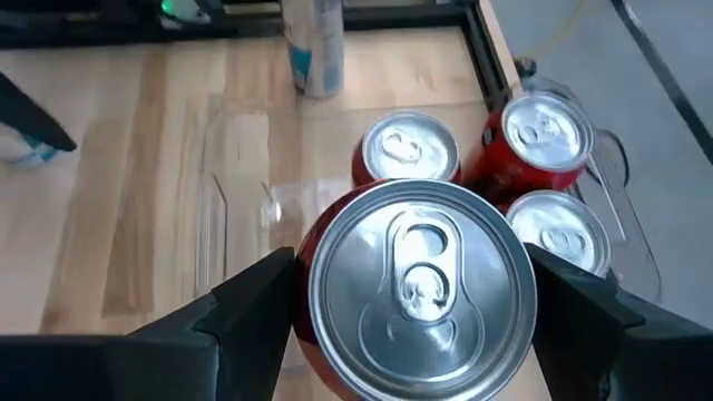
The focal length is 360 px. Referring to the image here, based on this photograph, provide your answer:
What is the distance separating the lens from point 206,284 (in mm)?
292

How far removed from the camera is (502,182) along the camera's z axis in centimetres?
21.3

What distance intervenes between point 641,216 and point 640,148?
0.992 ft

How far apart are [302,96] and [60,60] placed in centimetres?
26.6

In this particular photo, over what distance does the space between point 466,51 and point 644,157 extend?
53.91 inches

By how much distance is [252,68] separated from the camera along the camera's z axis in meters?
0.390

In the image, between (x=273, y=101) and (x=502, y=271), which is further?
(x=273, y=101)

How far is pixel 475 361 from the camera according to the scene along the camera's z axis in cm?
8.0

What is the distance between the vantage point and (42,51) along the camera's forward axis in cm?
39.1

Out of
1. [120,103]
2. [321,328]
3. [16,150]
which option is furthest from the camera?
[120,103]

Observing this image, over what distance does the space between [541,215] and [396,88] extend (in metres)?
0.242

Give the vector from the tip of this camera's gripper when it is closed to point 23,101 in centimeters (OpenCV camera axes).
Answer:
(-14.4, -5.9, 3.3)

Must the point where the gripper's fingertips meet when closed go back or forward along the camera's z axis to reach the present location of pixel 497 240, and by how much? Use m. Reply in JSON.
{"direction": "back", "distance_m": 0.021}

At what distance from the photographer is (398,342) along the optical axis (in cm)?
7.9

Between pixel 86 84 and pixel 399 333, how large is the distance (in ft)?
1.459

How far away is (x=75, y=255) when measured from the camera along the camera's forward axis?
0.299 m

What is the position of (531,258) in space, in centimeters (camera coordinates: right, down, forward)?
(4.5, 1.5, 9.5)

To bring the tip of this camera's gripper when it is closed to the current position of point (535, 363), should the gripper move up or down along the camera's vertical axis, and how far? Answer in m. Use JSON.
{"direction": "down", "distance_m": 0.102}

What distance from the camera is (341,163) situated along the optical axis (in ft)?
1.127

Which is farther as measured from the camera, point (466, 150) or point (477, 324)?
point (466, 150)

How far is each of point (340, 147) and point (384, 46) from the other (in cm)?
14.4

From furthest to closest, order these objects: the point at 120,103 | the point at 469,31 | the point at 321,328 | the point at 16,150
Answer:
the point at 469,31
the point at 120,103
the point at 16,150
the point at 321,328

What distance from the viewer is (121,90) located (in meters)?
0.372

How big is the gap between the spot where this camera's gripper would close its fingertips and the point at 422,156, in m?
0.101

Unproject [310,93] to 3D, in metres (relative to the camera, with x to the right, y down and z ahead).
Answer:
(-0.051, -0.110, 0.362)

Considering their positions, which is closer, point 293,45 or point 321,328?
point 321,328

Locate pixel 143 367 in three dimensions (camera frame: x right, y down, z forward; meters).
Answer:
(-0.026, 0.020, 0.043)
